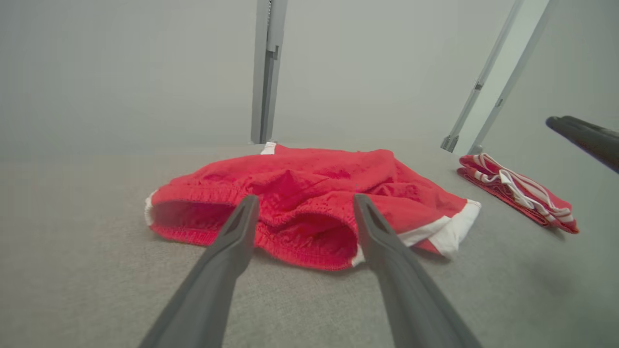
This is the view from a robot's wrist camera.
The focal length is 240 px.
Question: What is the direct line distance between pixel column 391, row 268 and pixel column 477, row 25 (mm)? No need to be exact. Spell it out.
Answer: One thousand two hundred twelve millimetres

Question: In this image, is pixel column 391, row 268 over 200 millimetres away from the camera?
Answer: Nope

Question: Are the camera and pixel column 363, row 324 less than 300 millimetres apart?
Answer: Yep

